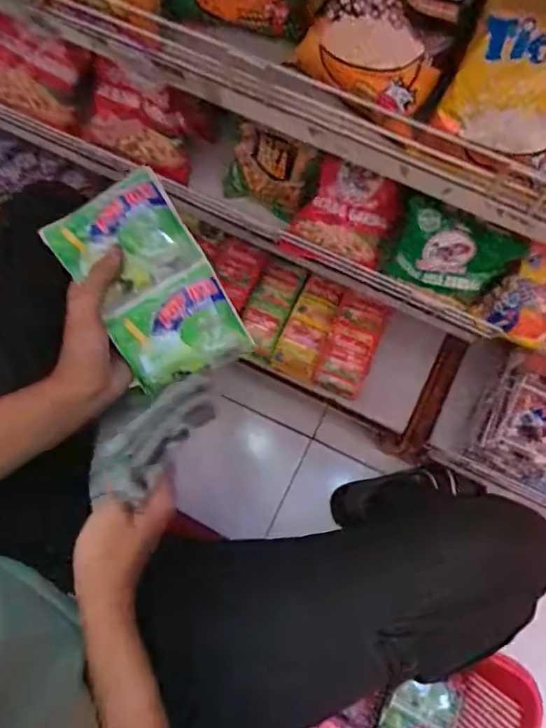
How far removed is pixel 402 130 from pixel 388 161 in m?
0.035

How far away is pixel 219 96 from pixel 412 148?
17.2 cm

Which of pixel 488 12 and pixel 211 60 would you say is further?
pixel 211 60

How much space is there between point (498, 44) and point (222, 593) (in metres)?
0.471

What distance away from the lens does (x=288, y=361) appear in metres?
0.909

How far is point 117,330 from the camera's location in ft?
1.427

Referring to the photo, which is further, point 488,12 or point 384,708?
point 384,708

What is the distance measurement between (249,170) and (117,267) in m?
0.284

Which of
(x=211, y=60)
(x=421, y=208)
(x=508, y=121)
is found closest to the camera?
(x=508, y=121)

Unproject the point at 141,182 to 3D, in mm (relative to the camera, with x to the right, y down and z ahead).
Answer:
(-101, -139, 425)

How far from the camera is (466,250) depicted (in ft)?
1.937

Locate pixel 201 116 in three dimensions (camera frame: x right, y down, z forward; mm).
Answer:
(-82, -285, 639)

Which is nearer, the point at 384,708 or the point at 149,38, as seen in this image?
the point at 149,38

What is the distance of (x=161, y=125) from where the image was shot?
650mm

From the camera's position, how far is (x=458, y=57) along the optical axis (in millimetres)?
393

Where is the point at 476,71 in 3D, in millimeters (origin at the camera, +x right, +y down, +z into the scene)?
(140, -202, 382)

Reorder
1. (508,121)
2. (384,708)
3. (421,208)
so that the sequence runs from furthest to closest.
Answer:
(384,708) → (421,208) → (508,121)

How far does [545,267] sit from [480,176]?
0.186m

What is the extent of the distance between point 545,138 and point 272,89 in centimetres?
21.2

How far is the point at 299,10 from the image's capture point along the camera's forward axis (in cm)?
44.3

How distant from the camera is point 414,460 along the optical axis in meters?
0.961

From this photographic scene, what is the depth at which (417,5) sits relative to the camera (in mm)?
391

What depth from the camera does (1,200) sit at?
34.75 inches
